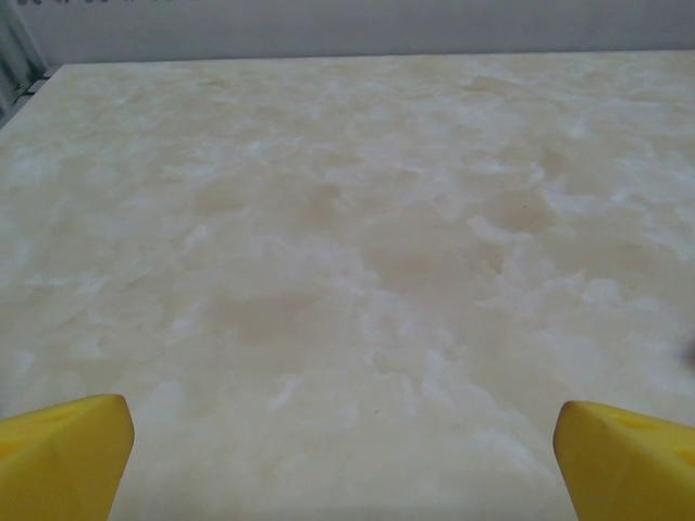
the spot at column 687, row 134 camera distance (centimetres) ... 29
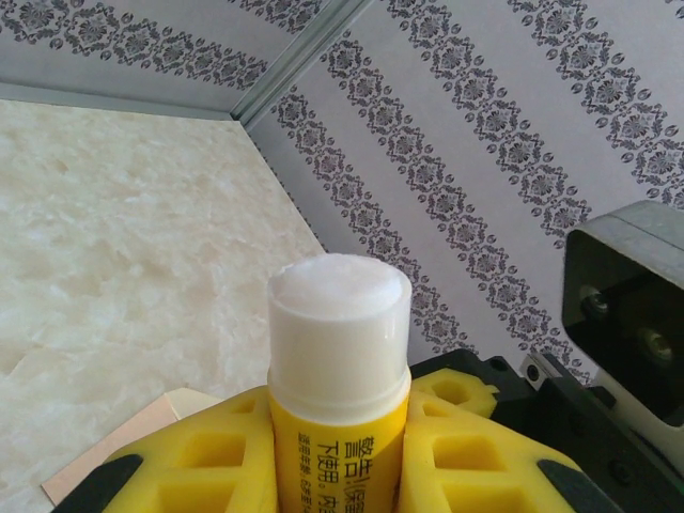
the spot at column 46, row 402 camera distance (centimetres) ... 31
